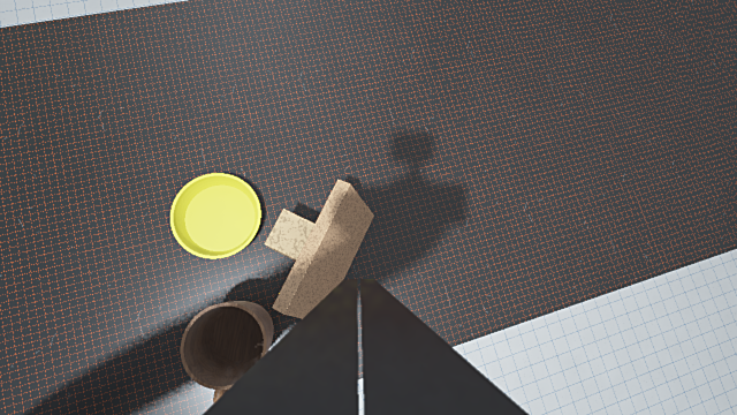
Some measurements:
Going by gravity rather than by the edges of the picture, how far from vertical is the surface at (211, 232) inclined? 90°
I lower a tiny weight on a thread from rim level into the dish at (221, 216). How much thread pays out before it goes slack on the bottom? 0.02 meters
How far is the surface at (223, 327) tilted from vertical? 90°
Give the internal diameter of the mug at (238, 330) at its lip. 0.08 meters
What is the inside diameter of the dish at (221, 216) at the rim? 0.11 meters
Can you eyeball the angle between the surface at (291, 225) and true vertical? 90°
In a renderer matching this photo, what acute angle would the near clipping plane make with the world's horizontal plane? 13°
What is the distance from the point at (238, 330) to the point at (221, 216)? 0.15 meters
